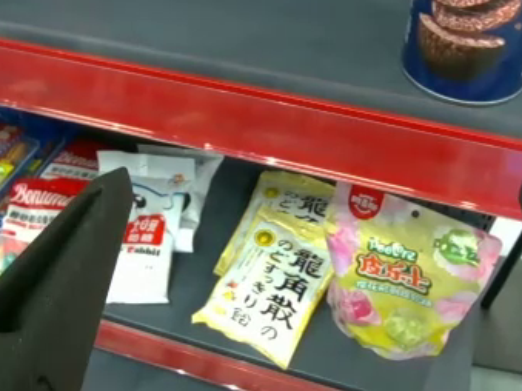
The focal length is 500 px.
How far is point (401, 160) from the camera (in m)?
0.267
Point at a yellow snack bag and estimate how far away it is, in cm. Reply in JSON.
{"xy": [261, 305], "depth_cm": 65.1}
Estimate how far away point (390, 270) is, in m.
0.535
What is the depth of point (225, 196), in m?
0.784
